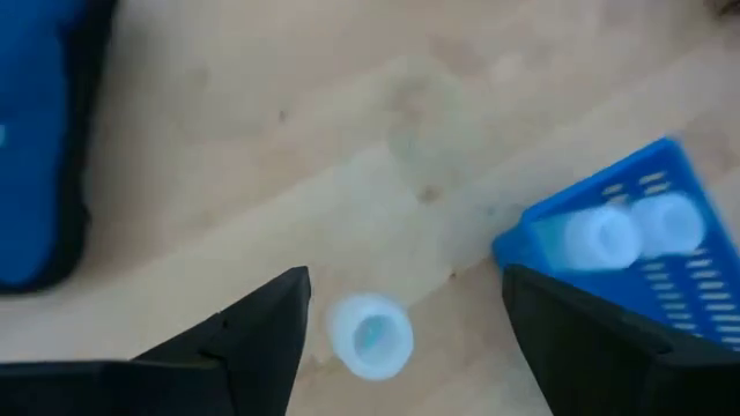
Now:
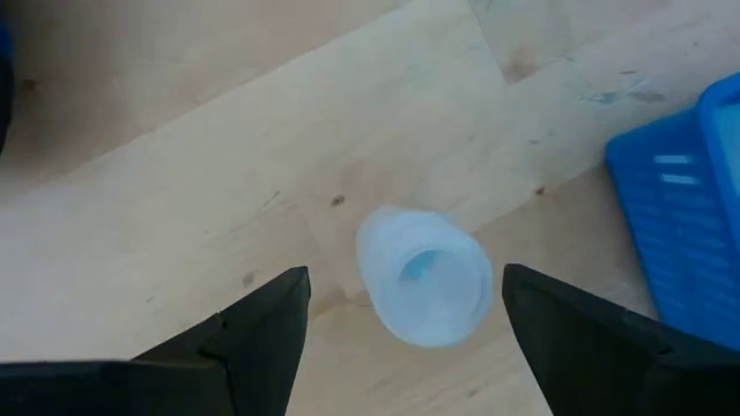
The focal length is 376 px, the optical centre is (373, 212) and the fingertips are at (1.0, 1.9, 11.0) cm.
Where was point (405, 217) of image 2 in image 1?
[358, 300]
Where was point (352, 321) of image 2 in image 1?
[323, 384]
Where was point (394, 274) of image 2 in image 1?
[353, 330]
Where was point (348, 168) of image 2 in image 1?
[318, 268]
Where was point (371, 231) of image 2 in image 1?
[336, 311]
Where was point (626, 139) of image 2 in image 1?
[502, 238]
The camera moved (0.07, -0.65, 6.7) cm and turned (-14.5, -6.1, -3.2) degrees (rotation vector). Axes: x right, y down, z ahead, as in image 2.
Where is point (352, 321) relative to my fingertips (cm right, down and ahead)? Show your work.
In image 1: (323, 384)
Lens distortion: small
Corrected for the turn = (323, 384) rotated by (14.5, 6.1, 3.2) degrees = (360, 276)
Parallax in y = 276 - 321 = -45 px
Pixels from centre = 276 - 212 = 64 px
Depth = (focal length · move down - pixels from centre · move ahead) / parallax = (376 · (-0.65) - 64 · 6.7) / (-45) = (-244.4 - 428.8) / (-45) = -673.2 / (-45) = 15.0 cm
Right of the camera = (x - centre x) · depth / focal length = (352 - 373) · 15.0 / 376 = -0.8 cm
Down from the camera = (y - centre y) · depth / focal length = (321 - 212) · 15.0 / 376 = 4.3 cm
Offset = (right, down, depth) - fingertips = (-0.8, 4.3, 15.0) - (1.0, 1.9, 11.0) = (-1.8, 2.4, 4.0) cm
Would the fingertips close on that exact spot? no
